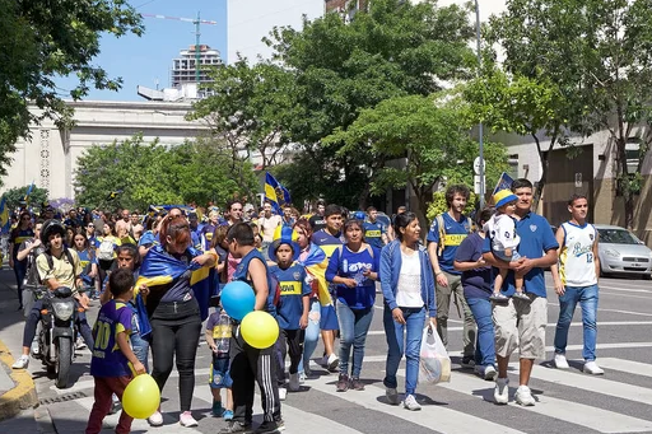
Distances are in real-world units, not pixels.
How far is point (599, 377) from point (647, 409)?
191 centimetres

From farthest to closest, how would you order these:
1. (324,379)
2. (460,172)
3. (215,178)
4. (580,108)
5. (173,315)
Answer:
(215,178)
(460,172)
(580,108)
(324,379)
(173,315)

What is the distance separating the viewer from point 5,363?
12989 millimetres

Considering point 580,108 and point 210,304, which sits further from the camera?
point 580,108

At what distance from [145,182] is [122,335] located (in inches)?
2850

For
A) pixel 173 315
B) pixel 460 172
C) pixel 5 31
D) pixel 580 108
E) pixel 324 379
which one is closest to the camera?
pixel 173 315

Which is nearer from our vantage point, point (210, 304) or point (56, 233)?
point (210, 304)

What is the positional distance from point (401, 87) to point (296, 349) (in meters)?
35.5

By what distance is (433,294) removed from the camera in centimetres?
982

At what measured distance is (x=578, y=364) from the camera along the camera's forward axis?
12.3 metres

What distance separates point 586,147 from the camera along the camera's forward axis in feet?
132

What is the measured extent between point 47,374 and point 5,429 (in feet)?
10.2

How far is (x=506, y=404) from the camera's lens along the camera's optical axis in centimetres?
976

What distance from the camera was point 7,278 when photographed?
32.4 metres

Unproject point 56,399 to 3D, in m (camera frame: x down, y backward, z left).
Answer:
(1.83, -11.20, 2.70)

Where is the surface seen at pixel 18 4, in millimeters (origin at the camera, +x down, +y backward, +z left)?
(-4385, -23081, 6341)

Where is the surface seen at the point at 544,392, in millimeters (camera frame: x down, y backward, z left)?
(1647, -10439, -2047)

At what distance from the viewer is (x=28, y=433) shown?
30.8 feet

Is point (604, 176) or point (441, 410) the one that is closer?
point (441, 410)

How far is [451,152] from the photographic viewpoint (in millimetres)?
41260

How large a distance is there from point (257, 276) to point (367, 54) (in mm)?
37488

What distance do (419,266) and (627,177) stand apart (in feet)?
85.8

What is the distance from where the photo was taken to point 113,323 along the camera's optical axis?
823 centimetres
